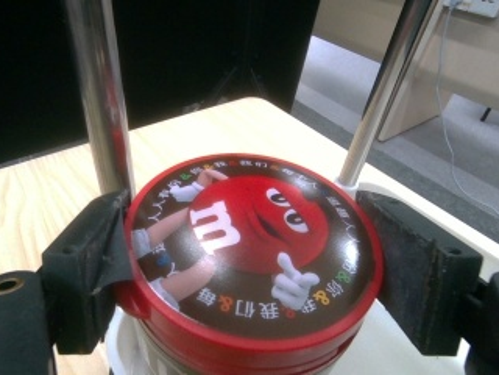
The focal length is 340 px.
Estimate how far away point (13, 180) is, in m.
0.33
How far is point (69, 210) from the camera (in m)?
0.30
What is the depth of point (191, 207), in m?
0.09
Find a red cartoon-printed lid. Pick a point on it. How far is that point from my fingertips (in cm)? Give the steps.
Where the fingertips would meet: pixel (236, 207), depth ~ 11.2 cm
Red cartoon-printed lid: pixel (254, 246), depth ~ 7.9 cm
Forward = object depth - fingertip depth = 7.9 - 11.2 = -3.3 cm
Right of the fingertips ~ 0.2 cm
Down from the fingertips ~ 0.7 cm
Distance = sqrt(forward**2 + right**2 + down**2) = sqrt((-3.3)**2 + 0.2**2 + 0.7**2) = 3.4 cm
